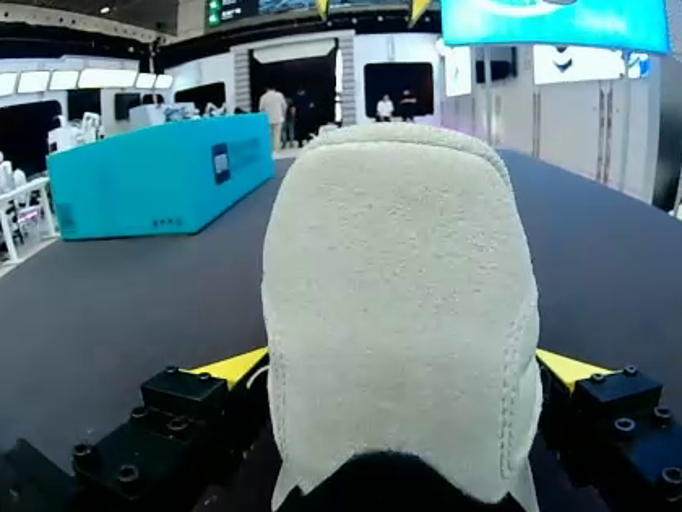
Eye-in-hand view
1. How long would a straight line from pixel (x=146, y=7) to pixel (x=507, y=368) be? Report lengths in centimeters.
It's about 781 centimeters.
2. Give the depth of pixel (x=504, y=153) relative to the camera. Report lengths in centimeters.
82 centimeters or so.
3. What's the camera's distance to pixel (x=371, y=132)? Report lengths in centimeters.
The camera is 8 centimeters from pixel (x=371, y=132).
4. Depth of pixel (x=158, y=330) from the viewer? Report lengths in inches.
The camera is 9 inches from pixel (x=158, y=330).
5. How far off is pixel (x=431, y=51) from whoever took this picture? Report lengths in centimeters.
I'd say 574 centimeters.
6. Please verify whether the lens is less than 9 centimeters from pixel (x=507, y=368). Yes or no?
yes
